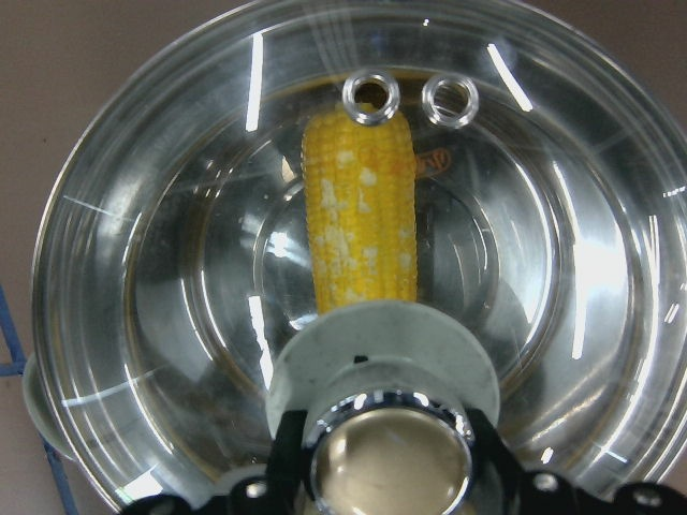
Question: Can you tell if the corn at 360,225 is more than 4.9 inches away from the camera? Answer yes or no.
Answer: Yes

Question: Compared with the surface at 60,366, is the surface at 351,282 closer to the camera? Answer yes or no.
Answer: No

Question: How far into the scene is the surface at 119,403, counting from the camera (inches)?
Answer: 7.9 inches

